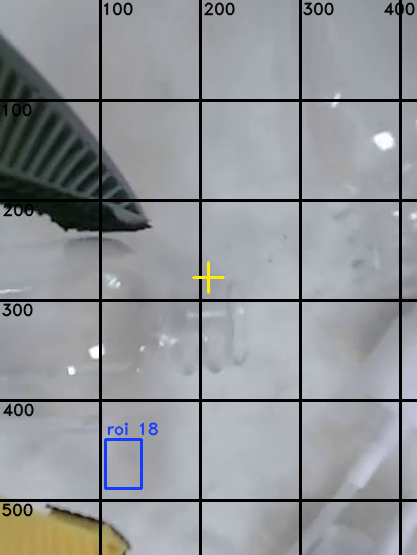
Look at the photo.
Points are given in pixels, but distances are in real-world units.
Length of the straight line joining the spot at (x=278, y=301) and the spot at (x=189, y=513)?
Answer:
2.2 inches
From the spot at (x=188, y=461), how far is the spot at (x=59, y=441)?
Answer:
1.4 inches
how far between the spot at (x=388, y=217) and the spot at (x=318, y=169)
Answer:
0.8 inches
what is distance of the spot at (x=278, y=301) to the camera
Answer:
5.2 inches
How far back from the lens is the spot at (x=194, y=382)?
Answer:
5.3 inches
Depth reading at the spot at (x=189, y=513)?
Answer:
5.2 inches
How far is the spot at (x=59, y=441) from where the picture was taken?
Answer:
5.6 inches
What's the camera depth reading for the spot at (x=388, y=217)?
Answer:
5.0 inches
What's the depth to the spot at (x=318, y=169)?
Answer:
5.2 inches
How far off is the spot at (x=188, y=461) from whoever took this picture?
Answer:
5.3 inches
